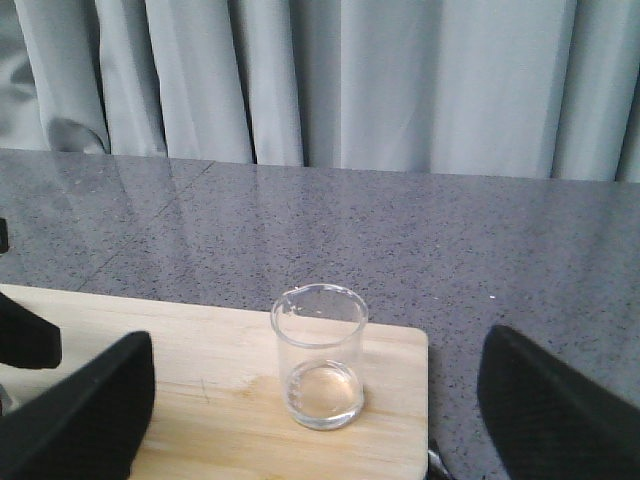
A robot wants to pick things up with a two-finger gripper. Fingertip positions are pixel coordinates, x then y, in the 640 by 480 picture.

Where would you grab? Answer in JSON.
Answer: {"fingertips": [[254, 358], [388, 354]]}

